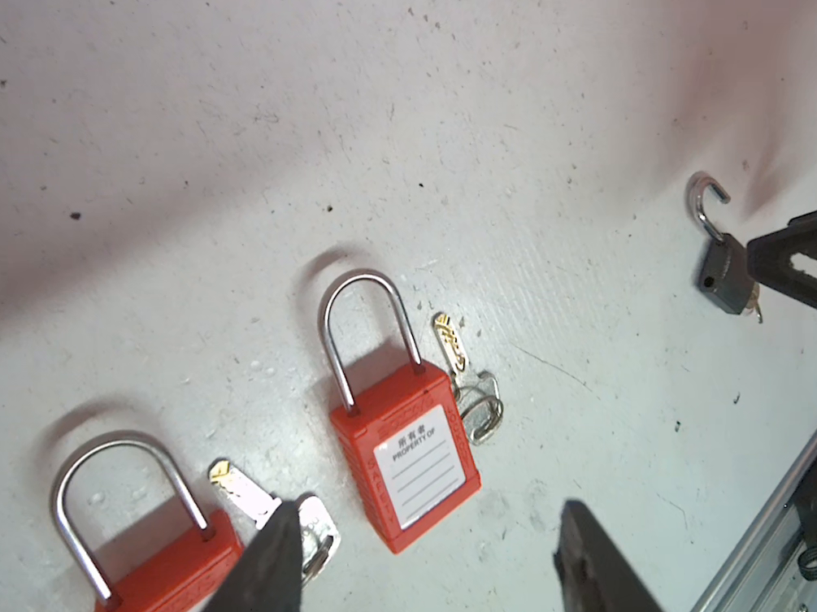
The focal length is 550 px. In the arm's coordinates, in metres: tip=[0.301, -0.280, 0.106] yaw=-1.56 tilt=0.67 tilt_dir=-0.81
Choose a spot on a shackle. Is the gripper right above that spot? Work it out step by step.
Shackle: at (140, 440)
Going straight down, the gripper lands at: (275, 388)
Offset right in the picture ≈ -0.039 m
Offset up in the picture ≈ -0.005 m
Picture right, in the arm's axes = (cos(yaw), sin(yaw)) = (cos(-1.56), sin(-1.56)) = (0.011, -1.000)
Picture up, in the arm's axes = (-sin(yaw), cos(yaw)) = (1.000, 0.011)
Move = offset right × picture right + offset up × picture up = -0.039 × (0.011, -1.000) + (-0.005) × (1.000, 0.011) = (-0.005, 0.039) m
Target = tip + move = (0.301, -0.280) + (-0.005, 0.039) = (0.296, -0.241) m
Length of the move = √((-0.005)² + 0.039²) = 0.039 m
Lined up (within 0.02 m)? 0.039 ≥ 0.02, so no
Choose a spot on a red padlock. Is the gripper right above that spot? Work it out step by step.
Red padlock: at (400, 427)
Going straight down, the gripper lands at: (275, 388)
Offset right in the picture ≈ 0.035 m
Offset up in the picture ≈ -0.012 m
Picture right, in the arm's axes = (cos(yaw), sin(yaw)) = (cos(-1.56), sin(-1.56)) = (0.011, -1.000)
Picture up, in the arm's axes = (-sin(yaw), cos(yaw)) = (1.000, 0.011)
Move = offset right × picture right + offset up × picture up = 0.035 × (0.011, -1.000) + (-0.012) × (1.000, 0.011) = (-0.012, -0.035) m
Target = tip + move = (0.301, -0.280) + (-0.012, -0.035) = (0.289, -0.315) m
Length of the move = √((-0.012)² + (-0.035)²) = 0.037 m
Lined up (within 0.02 m)? 0.037 ≥ 0.02, so no
